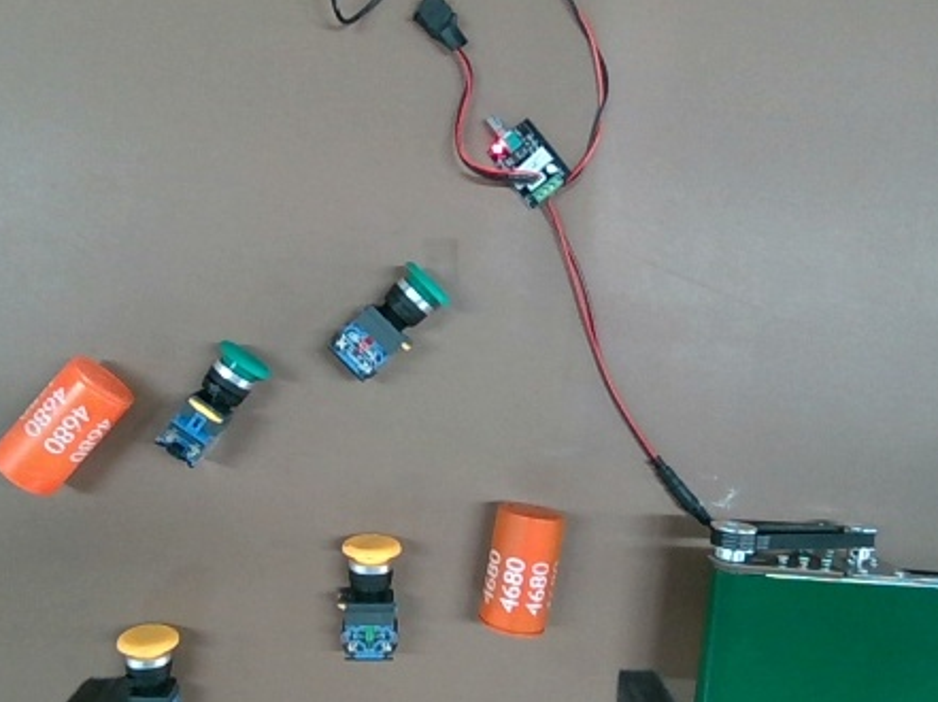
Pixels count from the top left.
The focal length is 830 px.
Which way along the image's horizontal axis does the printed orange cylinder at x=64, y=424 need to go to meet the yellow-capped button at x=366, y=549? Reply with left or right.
Right

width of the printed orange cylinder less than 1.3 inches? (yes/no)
No

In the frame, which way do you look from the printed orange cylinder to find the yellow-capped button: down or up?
Down

